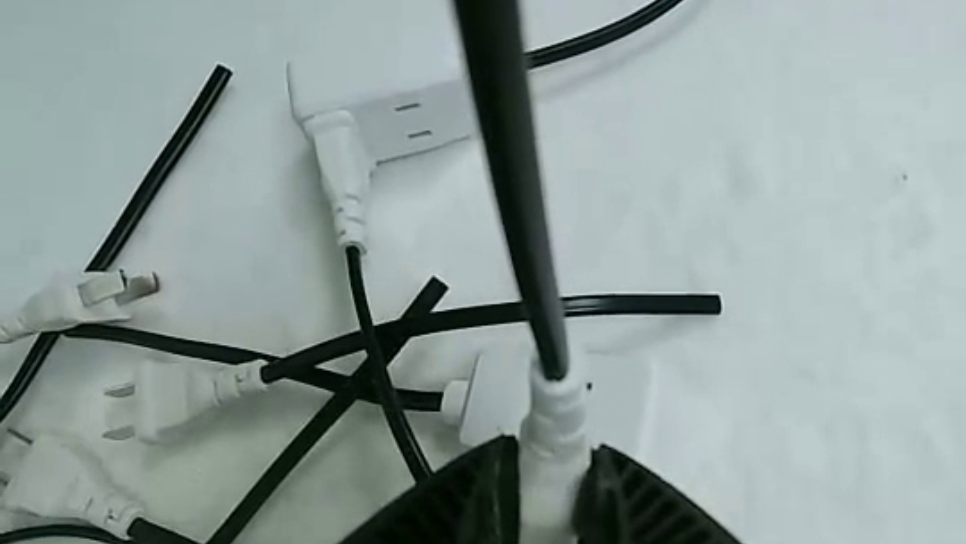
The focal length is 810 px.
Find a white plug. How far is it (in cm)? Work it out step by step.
Pixel: (169, 396)
Edge pixels: (185, 364), (185, 432)
Size in pixels = 432 − 364 = 68 px
Physical size ≈ 1.9 cm
Depth = focal length × physical size ÷ size in pixels = 810 × 1.9 ÷ 68 = 22.6 cm
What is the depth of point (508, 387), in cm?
19.8
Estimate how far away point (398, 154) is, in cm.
24.1
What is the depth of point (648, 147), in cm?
23.1
